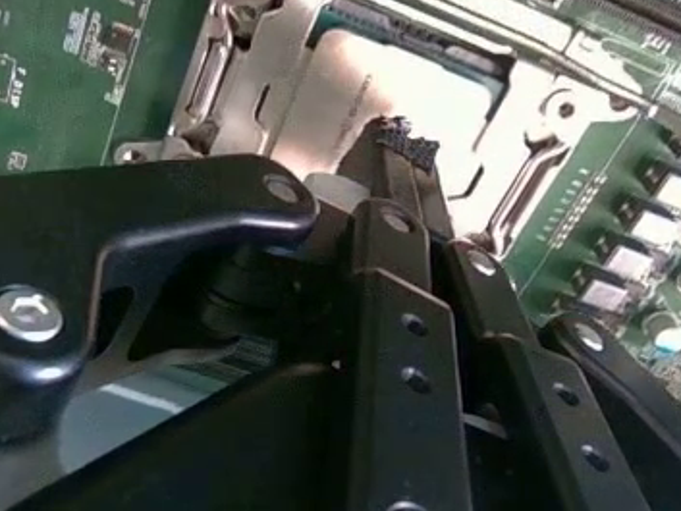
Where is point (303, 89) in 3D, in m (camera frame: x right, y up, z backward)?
(-0.008, 0.034, -0.157)

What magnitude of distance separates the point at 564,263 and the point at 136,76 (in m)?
0.11

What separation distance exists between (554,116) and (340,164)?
4.6 cm

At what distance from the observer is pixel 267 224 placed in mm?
105

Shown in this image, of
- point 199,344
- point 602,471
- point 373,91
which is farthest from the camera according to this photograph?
point 373,91

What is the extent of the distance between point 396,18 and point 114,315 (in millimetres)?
88

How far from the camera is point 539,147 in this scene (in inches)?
6.63

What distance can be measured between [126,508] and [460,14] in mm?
121

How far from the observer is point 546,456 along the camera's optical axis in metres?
0.08

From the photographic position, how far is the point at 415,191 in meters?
0.14

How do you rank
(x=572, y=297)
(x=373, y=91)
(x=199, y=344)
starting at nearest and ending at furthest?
(x=199, y=344) < (x=373, y=91) < (x=572, y=297)

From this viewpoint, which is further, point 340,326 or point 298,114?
point 298,114

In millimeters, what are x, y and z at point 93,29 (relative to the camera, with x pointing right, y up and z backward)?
(-52, 48, -158)

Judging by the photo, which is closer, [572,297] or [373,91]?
[373,91]

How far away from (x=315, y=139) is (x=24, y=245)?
91 mm

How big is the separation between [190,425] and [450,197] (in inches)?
4.29

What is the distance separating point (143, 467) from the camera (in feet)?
0.22

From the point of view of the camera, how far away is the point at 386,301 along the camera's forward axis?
95 millimetres

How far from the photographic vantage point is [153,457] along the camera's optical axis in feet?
0.23

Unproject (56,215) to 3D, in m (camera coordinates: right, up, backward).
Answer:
(-0.032, 0.005, -0.086)

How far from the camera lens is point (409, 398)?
0.08 m

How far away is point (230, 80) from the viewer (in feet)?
0.52

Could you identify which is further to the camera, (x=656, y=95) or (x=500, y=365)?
(x=656, y=95)
